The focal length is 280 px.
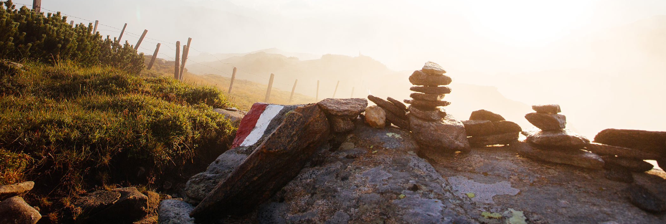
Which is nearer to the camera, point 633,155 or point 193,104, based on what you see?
point 633,155

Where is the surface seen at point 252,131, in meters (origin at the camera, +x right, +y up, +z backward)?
(-1.82, -0.44, -6.35)

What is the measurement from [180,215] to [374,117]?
3216 mm

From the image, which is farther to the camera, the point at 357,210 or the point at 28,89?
the point at 28,89

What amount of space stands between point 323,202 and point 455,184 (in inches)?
68.8

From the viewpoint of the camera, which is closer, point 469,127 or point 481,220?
point 481,220

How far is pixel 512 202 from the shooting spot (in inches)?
124

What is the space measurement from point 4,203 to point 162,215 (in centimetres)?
162

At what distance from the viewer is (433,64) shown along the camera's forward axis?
5.06m

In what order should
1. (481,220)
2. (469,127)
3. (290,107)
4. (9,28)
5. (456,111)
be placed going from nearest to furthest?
(481,220) → (469,127) → (290,107) → (9,28) → (456,111)

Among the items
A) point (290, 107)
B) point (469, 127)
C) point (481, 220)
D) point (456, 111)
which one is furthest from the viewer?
point (456, 111)

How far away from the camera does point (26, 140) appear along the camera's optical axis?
14.1ft

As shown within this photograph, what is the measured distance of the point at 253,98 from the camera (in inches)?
885

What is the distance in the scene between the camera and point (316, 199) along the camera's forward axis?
11.8 ft

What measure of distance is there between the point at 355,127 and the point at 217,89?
23.8 feet

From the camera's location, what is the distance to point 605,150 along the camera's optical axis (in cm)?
343

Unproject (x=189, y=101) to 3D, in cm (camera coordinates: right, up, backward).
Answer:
(-461, 35, -914)

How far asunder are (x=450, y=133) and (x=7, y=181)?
20.0ft

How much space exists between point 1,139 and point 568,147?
26.2ft

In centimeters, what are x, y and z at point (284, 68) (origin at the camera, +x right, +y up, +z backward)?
(-1332, 1202, -7808)

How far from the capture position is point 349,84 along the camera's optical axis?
3009 inches

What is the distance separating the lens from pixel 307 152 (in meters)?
4.25

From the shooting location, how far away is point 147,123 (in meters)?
6.01
